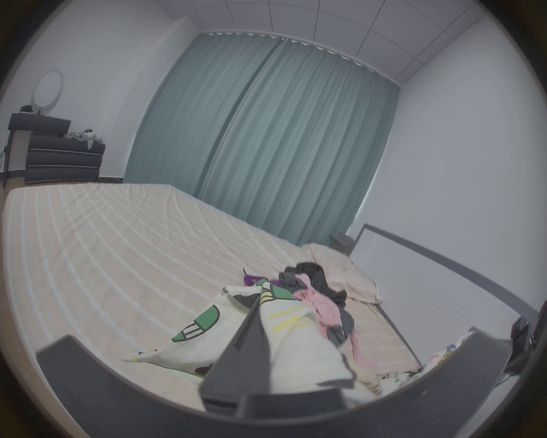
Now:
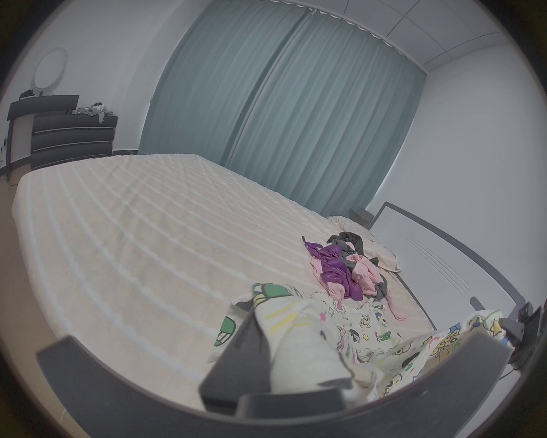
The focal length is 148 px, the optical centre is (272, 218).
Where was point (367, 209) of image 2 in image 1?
[347, 233]
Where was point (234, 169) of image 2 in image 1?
[207, 199]
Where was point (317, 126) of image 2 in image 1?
[287, 152]
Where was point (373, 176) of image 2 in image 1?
[351, 198]
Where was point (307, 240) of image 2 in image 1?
[249, 273]
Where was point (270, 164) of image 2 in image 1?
[242, 193]
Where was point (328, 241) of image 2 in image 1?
[283, 274]
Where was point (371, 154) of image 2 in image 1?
[347, 176]
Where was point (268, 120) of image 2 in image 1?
[239, 149]
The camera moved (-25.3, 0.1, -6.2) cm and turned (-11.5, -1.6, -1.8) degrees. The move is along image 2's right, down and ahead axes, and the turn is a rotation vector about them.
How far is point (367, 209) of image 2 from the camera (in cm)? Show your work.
Match in image 1: (347, 233)
Lens distortion: too large to triangulate
Depth ~ 163.3 cm
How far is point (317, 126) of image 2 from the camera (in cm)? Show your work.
Match in image 1: (287, 152)
Lens distortion: too large to triangulate
Depth ~ 137.4 cm
